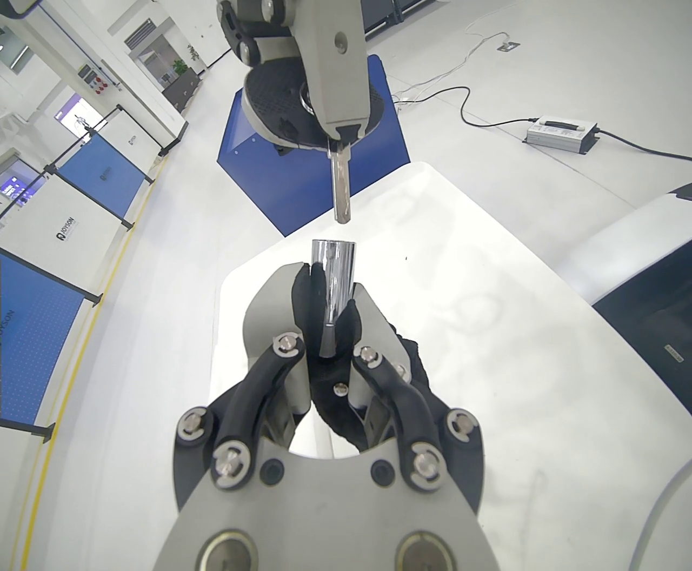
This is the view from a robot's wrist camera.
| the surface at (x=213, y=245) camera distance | 219cm |
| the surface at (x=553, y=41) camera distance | 155cm |
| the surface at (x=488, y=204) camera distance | 118cm |
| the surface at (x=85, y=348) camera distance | 240cm |
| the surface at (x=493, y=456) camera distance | 27cm |
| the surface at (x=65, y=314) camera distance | 253cm |
